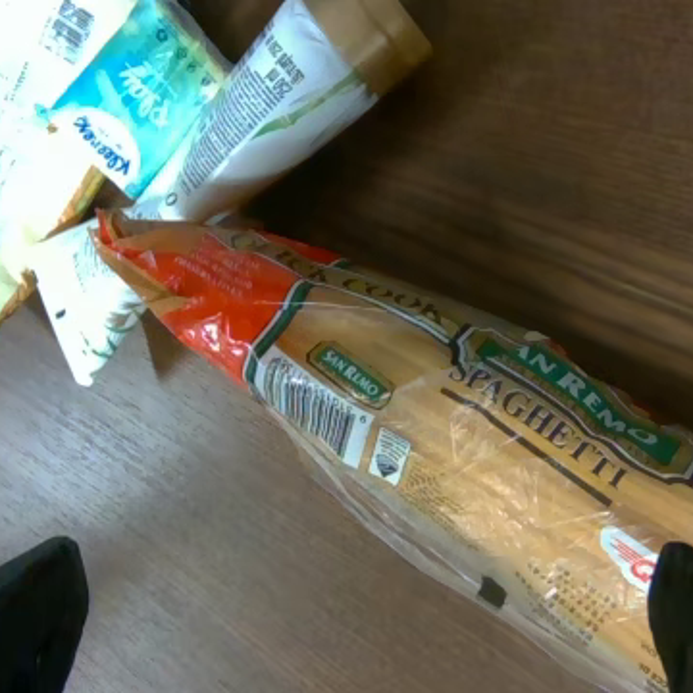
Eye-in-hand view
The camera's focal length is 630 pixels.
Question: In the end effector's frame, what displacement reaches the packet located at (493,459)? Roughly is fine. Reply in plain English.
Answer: The TCP reaches the packet located at (493,459) after a tool-frame translation of 3 centimetres to the right, 3 centimetres down and 7 centimetres forward.

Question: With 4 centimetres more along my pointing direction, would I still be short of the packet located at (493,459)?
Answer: Yes

